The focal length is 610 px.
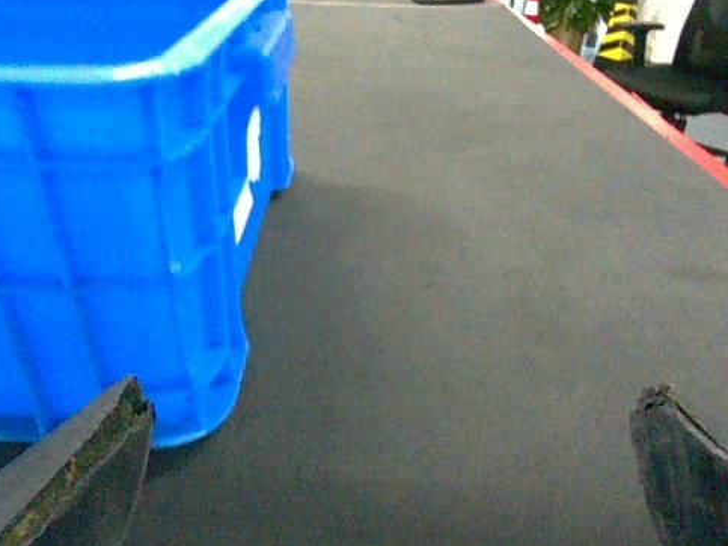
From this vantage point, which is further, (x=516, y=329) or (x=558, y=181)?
(x=558, y=181)

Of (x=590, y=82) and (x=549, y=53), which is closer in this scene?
(x=590, y=82)

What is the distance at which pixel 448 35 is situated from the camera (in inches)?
44.58

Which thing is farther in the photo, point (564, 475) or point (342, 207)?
point (342, 207)

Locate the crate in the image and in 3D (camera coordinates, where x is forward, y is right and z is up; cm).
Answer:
(29, 187), at (19.5, -11.1, 2.8)

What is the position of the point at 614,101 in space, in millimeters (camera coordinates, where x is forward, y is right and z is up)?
(798, 327, 224)

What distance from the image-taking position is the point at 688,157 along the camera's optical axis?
62.5 centimetres

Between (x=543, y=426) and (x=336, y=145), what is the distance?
393mm

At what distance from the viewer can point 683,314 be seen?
0.38 meters

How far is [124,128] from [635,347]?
0.967ft

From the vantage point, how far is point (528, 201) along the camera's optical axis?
1.675ft

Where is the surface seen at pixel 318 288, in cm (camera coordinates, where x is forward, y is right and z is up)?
(38.2, -2.9, -1.0)

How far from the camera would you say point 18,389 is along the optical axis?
0.817 ft

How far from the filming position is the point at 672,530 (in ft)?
0.31

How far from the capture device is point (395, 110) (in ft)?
2.38

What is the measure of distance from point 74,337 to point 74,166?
76mm

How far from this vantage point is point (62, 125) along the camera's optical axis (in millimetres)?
184

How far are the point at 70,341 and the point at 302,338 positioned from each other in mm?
133
